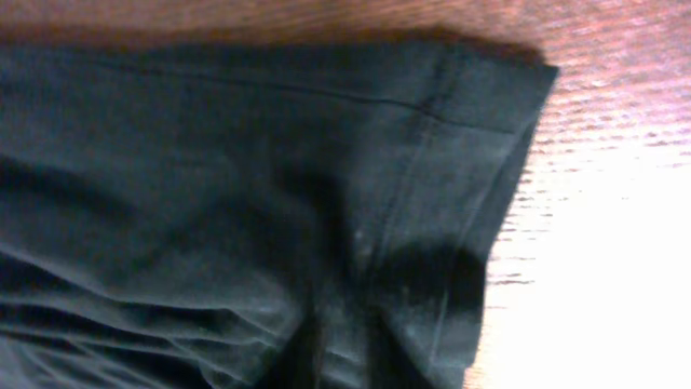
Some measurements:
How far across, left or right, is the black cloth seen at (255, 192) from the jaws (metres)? 0.028 left
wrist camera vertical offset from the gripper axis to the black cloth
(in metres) 0.024 up
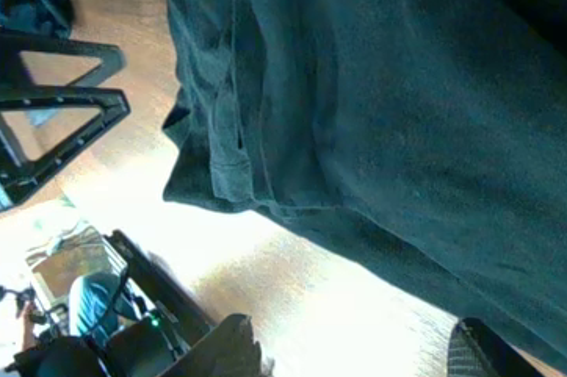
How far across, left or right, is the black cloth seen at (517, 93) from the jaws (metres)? 0.048 right
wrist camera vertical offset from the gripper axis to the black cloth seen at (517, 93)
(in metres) 0.026 up
